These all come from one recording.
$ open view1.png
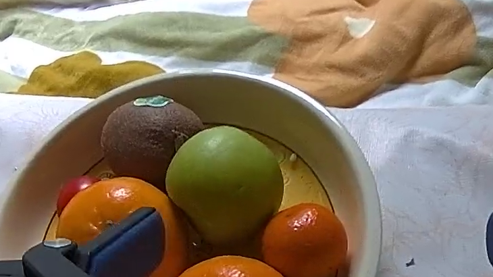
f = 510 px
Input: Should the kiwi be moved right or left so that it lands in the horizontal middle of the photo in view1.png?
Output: right
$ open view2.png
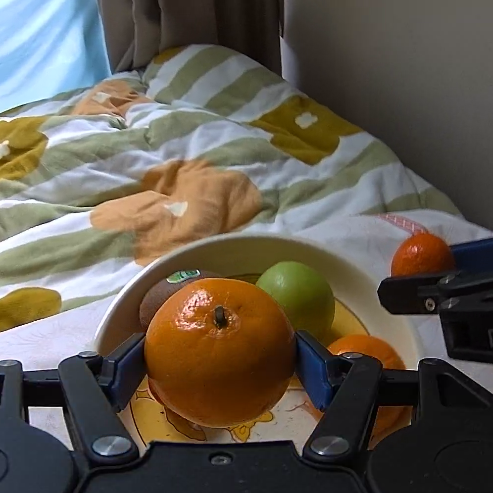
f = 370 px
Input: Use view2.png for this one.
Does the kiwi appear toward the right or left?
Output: left
